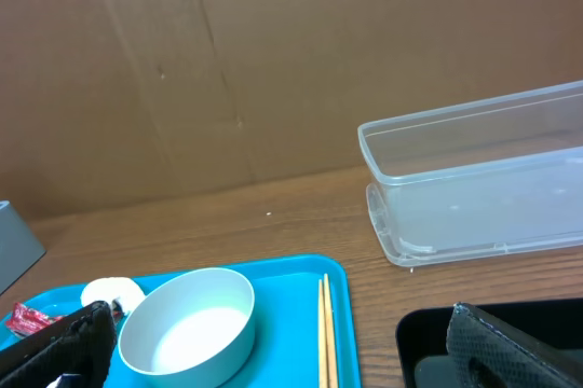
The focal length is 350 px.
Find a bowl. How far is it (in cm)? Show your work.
Pixel: (186, 341)
Endpoints: (122, 328), (254, 328)
Apparent size = 254 - 122 = 132 px
Real size: about 11.7 cm
Depth = focal length * real size / apparent size = 350 * 11.7 / 132 = 31.0 cm
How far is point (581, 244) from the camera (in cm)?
34.2
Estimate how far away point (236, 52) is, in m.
0.55
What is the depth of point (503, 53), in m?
0.52
